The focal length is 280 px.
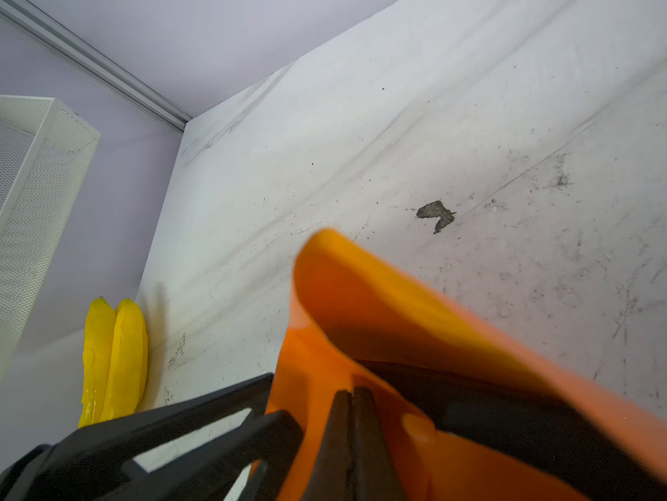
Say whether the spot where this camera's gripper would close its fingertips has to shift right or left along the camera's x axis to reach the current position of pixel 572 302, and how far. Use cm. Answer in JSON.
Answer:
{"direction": "right", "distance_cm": 14.4}

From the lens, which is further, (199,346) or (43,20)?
(43,20)

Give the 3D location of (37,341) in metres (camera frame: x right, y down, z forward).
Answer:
(-0.441, 0.127, 0.453)

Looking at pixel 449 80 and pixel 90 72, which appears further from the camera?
pixel 90 72

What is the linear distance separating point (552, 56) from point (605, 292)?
0.177 meters

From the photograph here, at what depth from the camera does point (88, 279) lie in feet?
1.636

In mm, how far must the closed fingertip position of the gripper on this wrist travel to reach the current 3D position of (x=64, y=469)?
99

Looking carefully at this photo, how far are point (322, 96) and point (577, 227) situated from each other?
1.031 feet

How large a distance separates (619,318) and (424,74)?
252 millimetres

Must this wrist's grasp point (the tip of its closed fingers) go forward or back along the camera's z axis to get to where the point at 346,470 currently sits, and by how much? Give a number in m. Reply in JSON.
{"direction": "back", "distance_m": 0.032}

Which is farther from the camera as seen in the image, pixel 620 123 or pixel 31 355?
pixel 31 355

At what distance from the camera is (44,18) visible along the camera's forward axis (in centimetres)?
45.3

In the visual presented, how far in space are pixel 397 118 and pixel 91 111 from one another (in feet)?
1.804

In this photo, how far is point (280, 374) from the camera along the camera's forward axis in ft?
0.401

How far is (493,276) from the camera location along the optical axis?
7.74 inches

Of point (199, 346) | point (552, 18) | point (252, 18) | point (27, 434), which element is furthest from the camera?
point (27, 434)

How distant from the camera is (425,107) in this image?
0.269 meters

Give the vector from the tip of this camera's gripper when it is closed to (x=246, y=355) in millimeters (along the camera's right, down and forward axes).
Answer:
(-99, 59, 224)

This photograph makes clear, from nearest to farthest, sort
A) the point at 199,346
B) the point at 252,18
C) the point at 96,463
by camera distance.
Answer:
the point at 96,463
the point at 199,346
the point at 252,18

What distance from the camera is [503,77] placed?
0.755 feet

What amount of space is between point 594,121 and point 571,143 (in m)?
0.019

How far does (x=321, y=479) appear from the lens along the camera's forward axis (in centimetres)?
6.2

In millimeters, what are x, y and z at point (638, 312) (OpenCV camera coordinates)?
(172, 33, 149)

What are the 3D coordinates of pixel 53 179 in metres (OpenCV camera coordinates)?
(-0.350, -0.084, 0.373)

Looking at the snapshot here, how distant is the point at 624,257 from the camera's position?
0.158 m

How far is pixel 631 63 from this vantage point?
17.9 centimetres

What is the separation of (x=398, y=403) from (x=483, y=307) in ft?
0.448
